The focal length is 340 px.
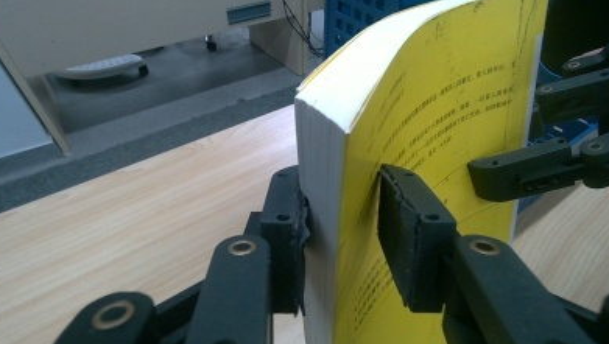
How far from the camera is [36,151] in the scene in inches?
51.20

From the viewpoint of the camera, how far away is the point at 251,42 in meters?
2.14

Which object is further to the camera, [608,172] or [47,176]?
[47,176]

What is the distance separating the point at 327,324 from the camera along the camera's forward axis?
0.09 m

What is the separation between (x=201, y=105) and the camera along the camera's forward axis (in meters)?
1.63

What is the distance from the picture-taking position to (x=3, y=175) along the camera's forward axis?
1.27m

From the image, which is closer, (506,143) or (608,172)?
(608,172)

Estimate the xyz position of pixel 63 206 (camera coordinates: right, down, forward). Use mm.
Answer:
(-277, 39, 387)

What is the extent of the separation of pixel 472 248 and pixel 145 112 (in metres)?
1.72

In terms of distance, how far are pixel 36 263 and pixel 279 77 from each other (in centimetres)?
162.7

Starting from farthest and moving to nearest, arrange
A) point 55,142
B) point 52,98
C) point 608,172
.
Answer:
point 52,98
point 55,142
point 608,172

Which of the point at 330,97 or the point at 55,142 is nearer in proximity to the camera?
the point at 330,97

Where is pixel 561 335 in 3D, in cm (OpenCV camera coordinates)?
(3.7, 2.3, 4.7)

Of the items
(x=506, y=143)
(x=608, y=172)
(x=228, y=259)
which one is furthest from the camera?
(x=506, y=143)

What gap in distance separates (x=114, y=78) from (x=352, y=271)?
81.34 inches

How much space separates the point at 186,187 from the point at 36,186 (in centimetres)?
117.6

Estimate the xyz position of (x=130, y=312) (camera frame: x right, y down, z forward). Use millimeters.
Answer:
(-29, 23, 56)

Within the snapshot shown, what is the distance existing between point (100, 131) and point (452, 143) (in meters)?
1.64

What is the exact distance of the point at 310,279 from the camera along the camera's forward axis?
0.10 meters

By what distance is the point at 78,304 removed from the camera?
0.30 metres

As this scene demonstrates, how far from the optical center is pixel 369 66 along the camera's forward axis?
0.08 metres

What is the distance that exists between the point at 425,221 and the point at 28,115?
155.6 cm

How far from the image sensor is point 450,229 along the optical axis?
71mm
